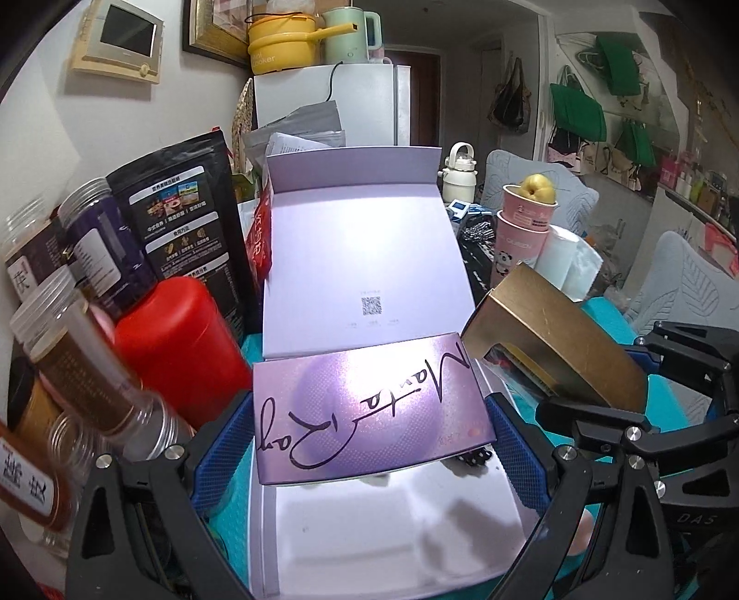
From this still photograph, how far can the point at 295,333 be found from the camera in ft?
0.891

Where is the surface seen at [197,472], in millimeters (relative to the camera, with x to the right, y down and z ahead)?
(-49, 46, 61)

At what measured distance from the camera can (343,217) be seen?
32.7cm

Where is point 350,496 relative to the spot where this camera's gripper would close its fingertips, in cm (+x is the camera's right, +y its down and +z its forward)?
(-1.5, 12.6, 7.8)

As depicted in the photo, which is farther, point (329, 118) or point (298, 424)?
point (329, 118)

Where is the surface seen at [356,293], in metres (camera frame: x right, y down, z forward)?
(-0.012, -0.020, 0.289)

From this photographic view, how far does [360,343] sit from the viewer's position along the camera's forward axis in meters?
0.271

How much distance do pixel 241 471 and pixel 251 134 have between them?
0.544 m

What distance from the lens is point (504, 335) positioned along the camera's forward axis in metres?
0.109

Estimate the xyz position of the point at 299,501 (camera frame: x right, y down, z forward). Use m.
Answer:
(-0.060, 0.166, 0.204)

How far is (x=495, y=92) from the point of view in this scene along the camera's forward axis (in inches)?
62.95

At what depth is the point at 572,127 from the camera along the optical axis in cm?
111.5

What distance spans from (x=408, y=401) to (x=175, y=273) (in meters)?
0.269

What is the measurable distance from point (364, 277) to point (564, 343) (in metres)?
0.223

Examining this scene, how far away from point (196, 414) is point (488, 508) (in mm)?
269

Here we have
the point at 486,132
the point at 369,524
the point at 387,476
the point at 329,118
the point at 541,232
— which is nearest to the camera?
the point at 369,524

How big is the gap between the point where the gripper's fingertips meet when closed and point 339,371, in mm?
29

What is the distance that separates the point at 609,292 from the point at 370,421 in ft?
6.260

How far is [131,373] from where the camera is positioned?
14.5 centimetres

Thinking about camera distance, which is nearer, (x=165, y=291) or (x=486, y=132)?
(x=165, y=291)

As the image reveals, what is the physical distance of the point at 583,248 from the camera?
350mm

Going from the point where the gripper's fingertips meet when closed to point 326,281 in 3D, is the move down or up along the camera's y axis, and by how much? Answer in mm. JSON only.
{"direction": "up", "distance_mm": 67}

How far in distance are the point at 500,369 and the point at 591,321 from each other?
2.17 inches

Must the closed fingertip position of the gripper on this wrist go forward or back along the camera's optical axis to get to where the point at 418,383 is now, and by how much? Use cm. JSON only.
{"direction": "back", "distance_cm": 2.6}

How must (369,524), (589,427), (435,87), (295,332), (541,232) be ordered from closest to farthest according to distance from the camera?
(589,427)
(369,524)
(295,332)
(541,232)
(435,87)

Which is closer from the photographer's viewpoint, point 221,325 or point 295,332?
point 221,325

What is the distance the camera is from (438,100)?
2827mm
